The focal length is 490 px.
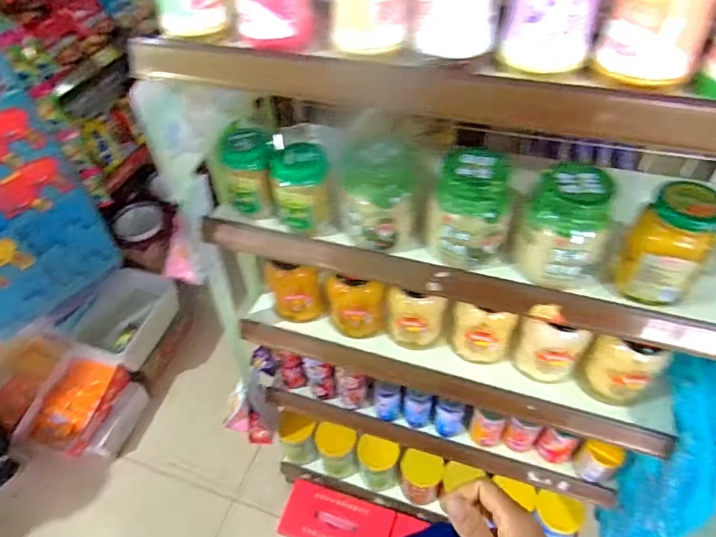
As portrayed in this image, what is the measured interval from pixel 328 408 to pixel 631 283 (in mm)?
778

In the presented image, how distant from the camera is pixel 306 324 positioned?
2.990 feet

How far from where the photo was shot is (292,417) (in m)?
1.194

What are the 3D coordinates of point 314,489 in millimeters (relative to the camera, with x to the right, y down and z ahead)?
(-108, 556, 1230)

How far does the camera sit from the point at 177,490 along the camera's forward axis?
141.6 cm

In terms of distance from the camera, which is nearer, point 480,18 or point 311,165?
point 480,18

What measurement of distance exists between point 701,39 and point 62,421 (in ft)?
5.571

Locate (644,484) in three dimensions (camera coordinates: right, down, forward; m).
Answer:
(0.508, 0.384, 0.872)

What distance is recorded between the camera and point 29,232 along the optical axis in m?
1.249

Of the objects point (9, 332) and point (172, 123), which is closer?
point (172, 123)

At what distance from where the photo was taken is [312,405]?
1.177m

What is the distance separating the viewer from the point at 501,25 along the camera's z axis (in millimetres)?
456

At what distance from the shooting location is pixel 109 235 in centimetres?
146.7

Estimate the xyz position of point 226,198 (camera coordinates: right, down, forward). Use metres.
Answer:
(-0.198, -0.105, 0.741)

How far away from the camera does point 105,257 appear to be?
58.65 inches

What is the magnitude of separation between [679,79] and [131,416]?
1.607m

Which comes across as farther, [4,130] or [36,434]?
[36,434]

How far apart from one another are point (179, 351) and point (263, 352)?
2.283 ft

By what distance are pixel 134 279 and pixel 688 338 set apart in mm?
1529

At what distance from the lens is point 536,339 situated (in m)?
0.773

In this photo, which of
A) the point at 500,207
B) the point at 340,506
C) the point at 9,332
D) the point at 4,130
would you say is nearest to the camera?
the point at 500,207

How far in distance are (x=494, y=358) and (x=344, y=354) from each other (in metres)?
0.285

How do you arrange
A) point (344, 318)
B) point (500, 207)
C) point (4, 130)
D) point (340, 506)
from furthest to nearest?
1. point (340, 506)
2. point (4, 130)
3. point (344, 318)
4. point (500, 207)
